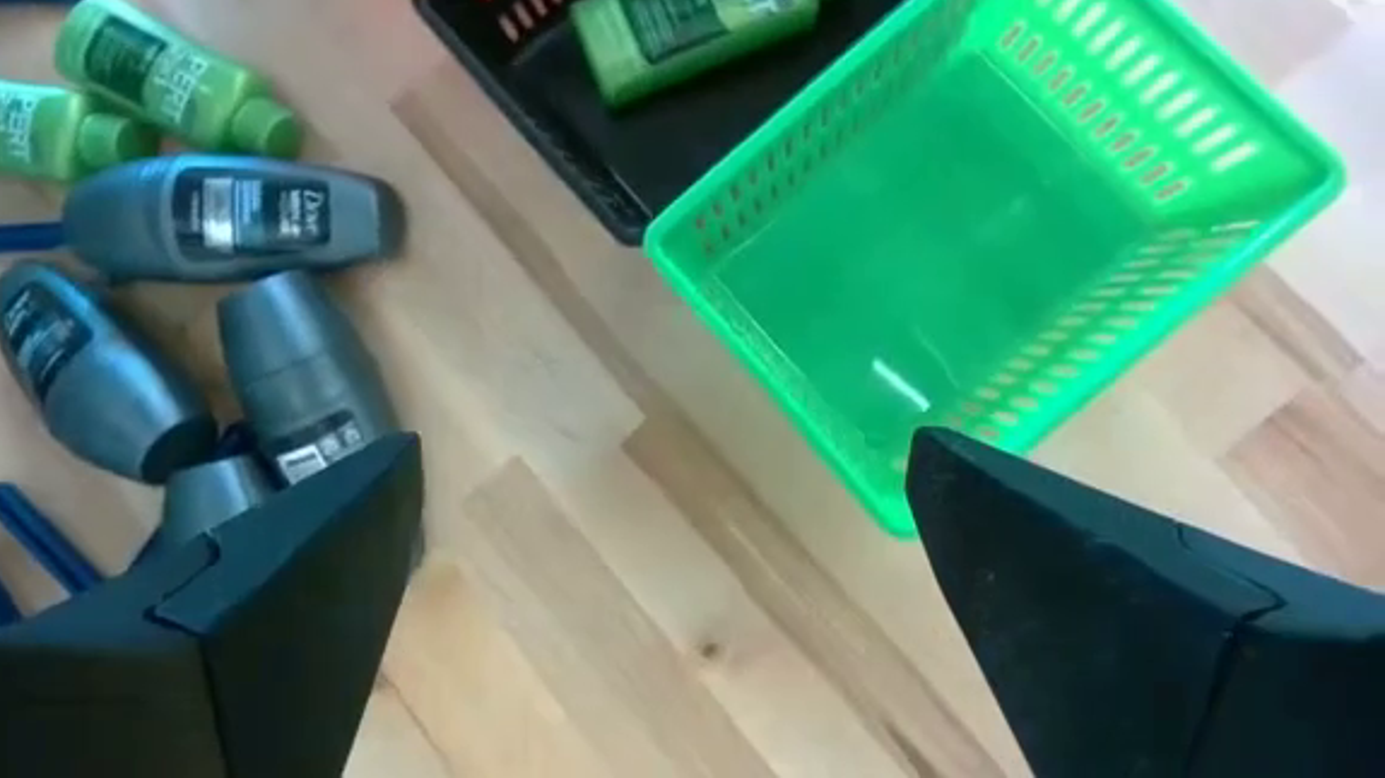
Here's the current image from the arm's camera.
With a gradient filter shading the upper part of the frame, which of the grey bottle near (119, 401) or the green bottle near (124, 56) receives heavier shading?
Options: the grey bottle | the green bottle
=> the green bottle
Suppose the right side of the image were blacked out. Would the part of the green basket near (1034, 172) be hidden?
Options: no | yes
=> yes
